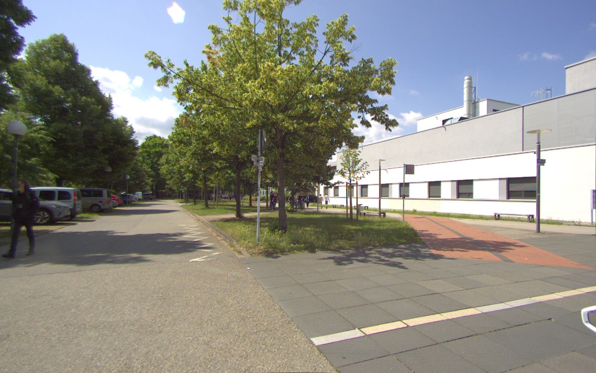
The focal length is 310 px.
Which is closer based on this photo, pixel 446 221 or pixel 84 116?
pixel 446 221

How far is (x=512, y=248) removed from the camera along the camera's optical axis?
780 centimetres

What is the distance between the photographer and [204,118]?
10.0 m

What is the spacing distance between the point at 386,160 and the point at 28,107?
3528 cm

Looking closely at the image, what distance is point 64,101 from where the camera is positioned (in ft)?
84.0

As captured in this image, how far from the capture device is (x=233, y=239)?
8.28 meters

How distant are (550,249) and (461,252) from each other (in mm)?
2871

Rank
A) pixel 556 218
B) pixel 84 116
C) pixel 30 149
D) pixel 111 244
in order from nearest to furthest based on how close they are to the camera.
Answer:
pixel 111 244 < pixel 556 218 < pixel 30 149 < pixel 84 116

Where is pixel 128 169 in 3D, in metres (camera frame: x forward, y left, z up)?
(44.75, 25.11, 2.71)

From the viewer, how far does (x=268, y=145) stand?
34.7 ft

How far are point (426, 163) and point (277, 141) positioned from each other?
23.0m

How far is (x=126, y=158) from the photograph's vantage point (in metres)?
29.0

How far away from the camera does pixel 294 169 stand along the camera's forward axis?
517 inches

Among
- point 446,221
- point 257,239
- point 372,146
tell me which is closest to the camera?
point 257,239

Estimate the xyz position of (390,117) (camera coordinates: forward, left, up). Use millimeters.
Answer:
(9679, -2850, 2150)

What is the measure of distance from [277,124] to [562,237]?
992cm

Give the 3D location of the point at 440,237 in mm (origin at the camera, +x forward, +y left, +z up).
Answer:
(9298, -4281, -1431)

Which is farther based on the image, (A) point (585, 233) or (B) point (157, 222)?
(B) point (157, 222)

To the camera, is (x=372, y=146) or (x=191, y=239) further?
(x=372, y=146)

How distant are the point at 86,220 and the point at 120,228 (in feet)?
17.3

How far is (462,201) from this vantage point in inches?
998

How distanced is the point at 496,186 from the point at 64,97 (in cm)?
3433

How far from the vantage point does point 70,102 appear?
25.3 meters
